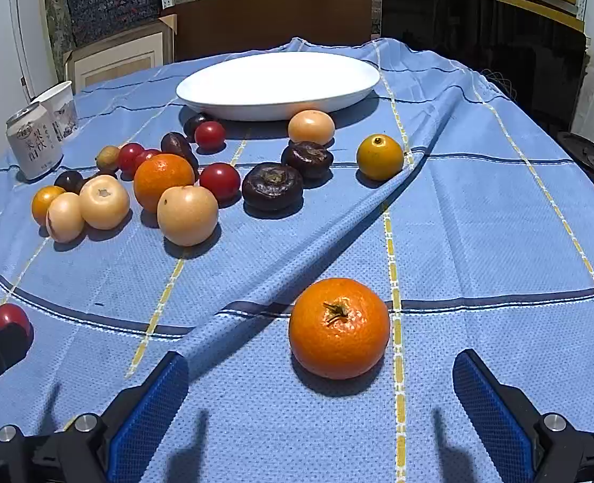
In the depth comparison of the lone orange tangerine located at 338,327 and the surface at 262,177, the closer one is the lone orange tangerine located at 338,327.
The direct distance between the lone orange tangerine located at 338,327 and the surface at 158,381 works out to 2.7 inches.
Of the surface at 158,381 and the surface at 521,136, the one in front from the camera's view is the surface at 158,381.
The surface at 268,383 has a depth from the camera of 5.6 inches.
Between the surface at 556,257 and the surface at 527,102, the more distant from the lens is the surface at 527,102.
From the surface at 268,383 to the surface at 262,177 it is 5.5 inches.
In this image, the depth of the surface at 343,305 is roughly 5.1 inches.
